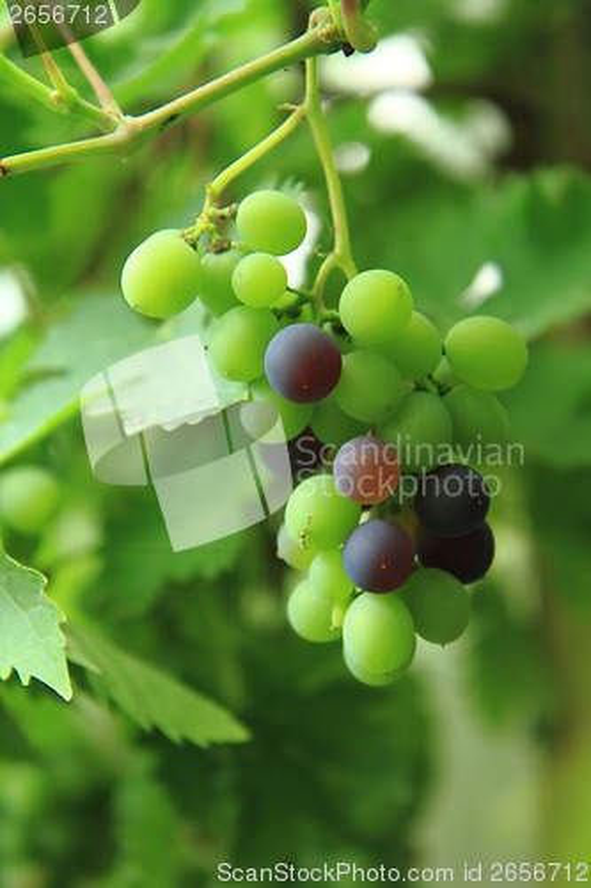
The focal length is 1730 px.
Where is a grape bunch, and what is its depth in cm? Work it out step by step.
Pixel: (361, 428)
Edges: (240, 205), (457, 638)
Size in the image = √((457 - 240)² + (638 - 205)²) = 484 px
Actual size ≈ 9.3 cm
Distance = focal length × actual size / size in the image = 1730 × 9.3 / 484 = 33.2 cm
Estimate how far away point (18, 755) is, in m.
0.49
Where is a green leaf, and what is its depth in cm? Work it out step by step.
Pixel: (153, 693)
Edges: (68, 642), (244, 741)
Size in the image = √((244 - 68)² + (741 - 642)²) = 202 px
Actual size ≈ 4.6 cm
Distance = focal length × actual size / size in the image = 1730 × 4.6 / 202 = 39.4 cm
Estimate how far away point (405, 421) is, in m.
0.33
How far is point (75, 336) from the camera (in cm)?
45.7
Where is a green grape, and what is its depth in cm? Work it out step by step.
Pixel: (162, 276)
Edges: (142, 313), (180, 238)
Size in the image = √((180 - 142)² + (313 - 238)²) = 84 px
Actual size ≈ 1.6 cm
Distance = focal length × actual size / size in the image = 1730 × 1.6 / 84 = 33.0 cm
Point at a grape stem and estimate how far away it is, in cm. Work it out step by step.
Pixel: (332, 187)
Edges: (313, 59), (323, 309)
Size in the image = √((323 - 313)² + (309 - 59)²) = 250 px
Actual size ≈ 5.0 cm
Distance = focal length × actual size / size in the image = 1730 × 5.0 / 250 = 34.6 cm
